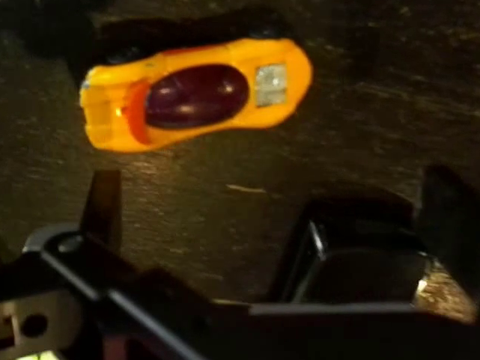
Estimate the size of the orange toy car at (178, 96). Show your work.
Physical span ≈ 7.5 cm
Edges: (85, 114), (311, 71)
Span in pixels = √((311 − 85)² + (114 − 71)²) = 230 px
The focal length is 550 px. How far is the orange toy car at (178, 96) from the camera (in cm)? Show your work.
Depth = focal length × physical span ÷ span in pixels = 550 × 7.5 ÷ 230 = 17.9 cm
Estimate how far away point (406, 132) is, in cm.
21.2
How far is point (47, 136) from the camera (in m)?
0.194
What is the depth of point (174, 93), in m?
0.167
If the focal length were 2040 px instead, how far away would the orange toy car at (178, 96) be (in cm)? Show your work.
Depth = focal length × physical span ÷ span in pixels = 2040 × 7.5 ÷ 230 = 66.5 cm
